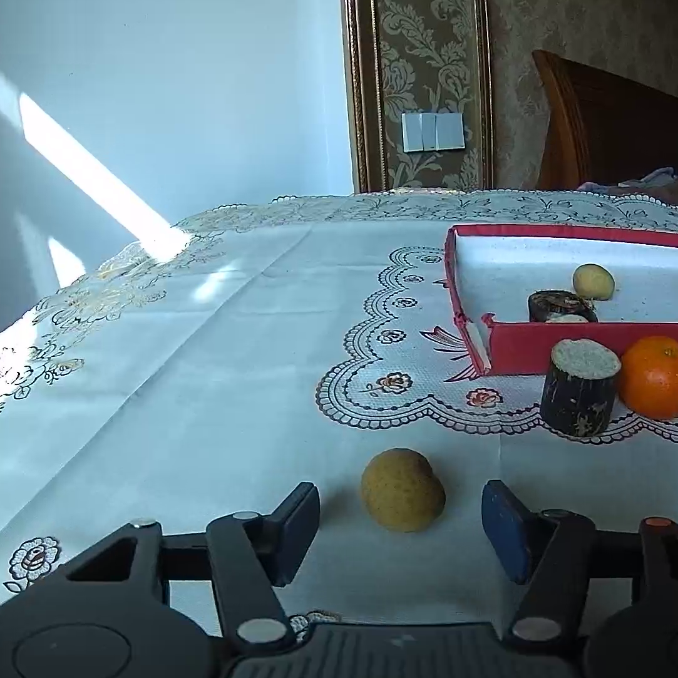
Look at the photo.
The camera sees the round tan fruit near (403, 491) at a depth of 15.1 centimeters.
The width of the round tan fruit near (403, 491) is 2.6 centimeters.
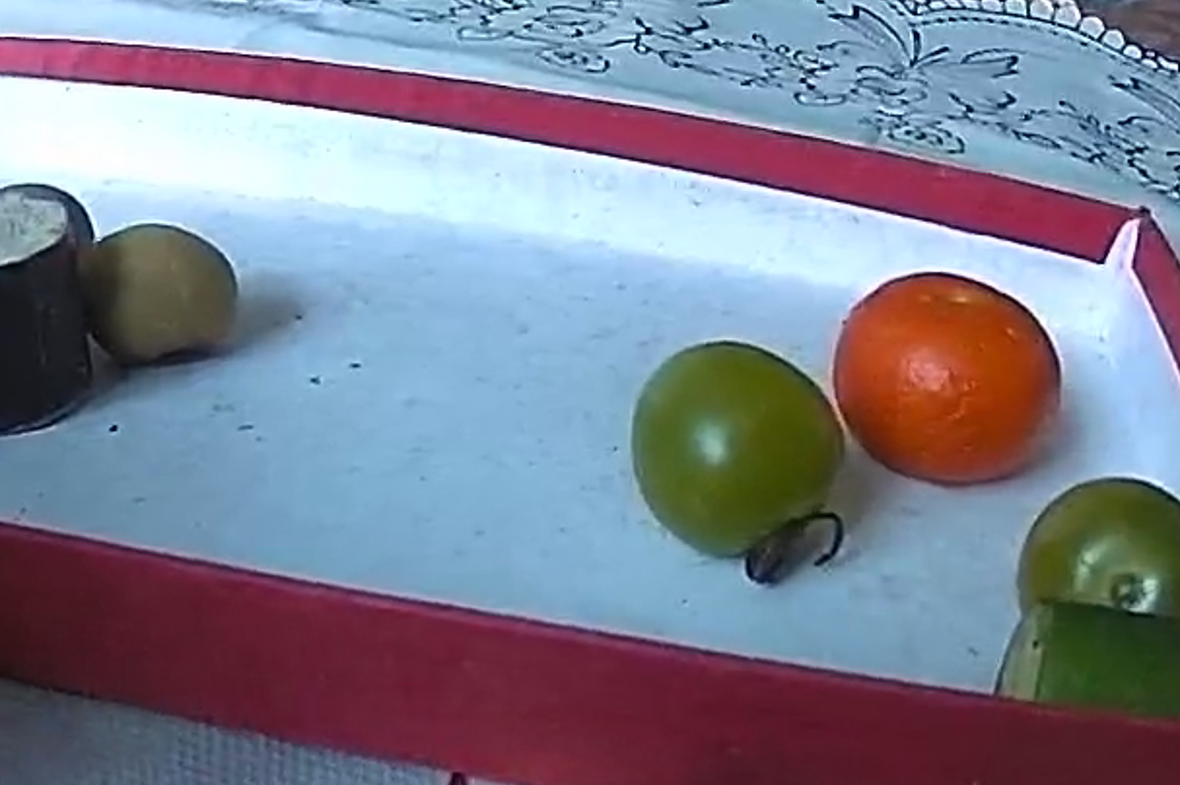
The camera sees the red tray near (630, 696) at a depth of 17.8 centimeters.
The width of the green tomato near (739, 447) is 3.3 centimeters.
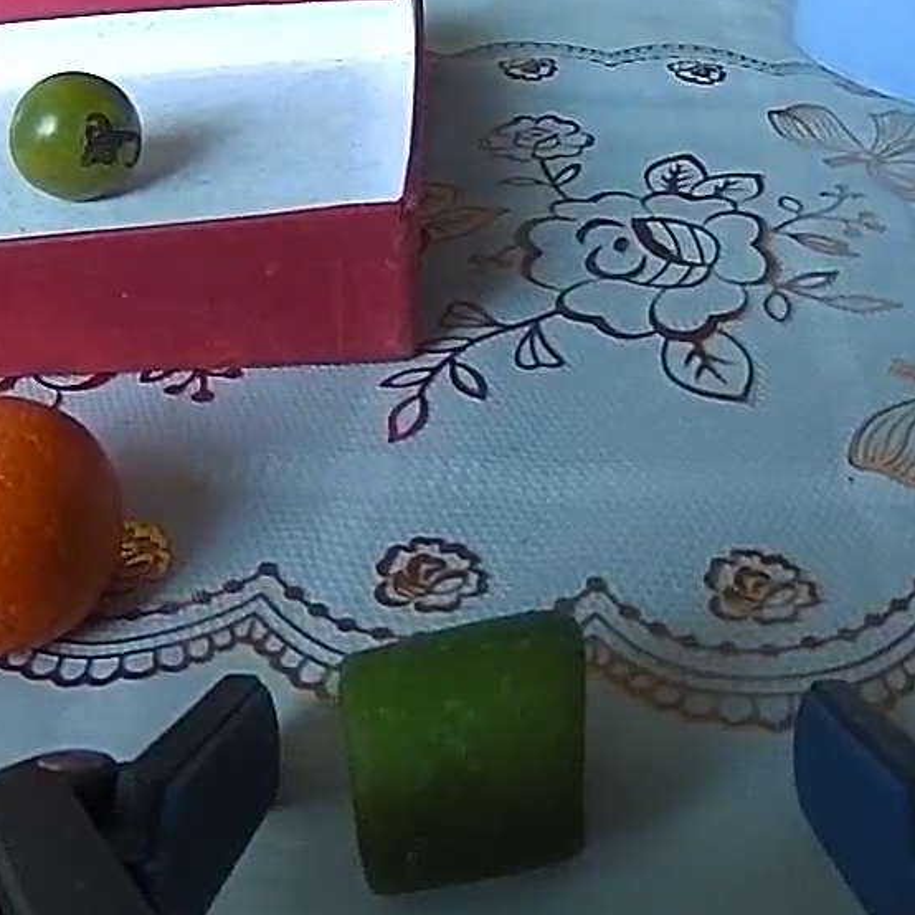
The camera sees the green chunk near (468, 752) at a depth of 13.5 centimeters.
The width of the green chunk near (468, 752) is 2.7 centimeters.
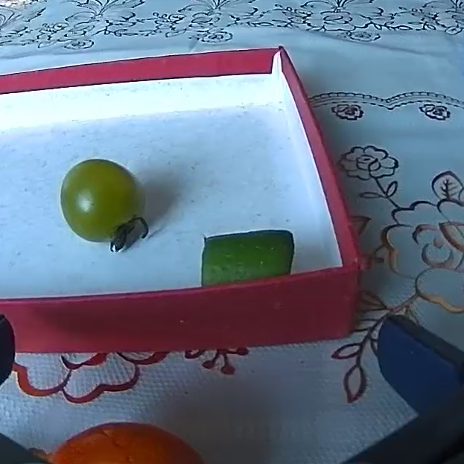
The camera sees the green tomato near (101, 200) at a depth of 21.6 centimeters.
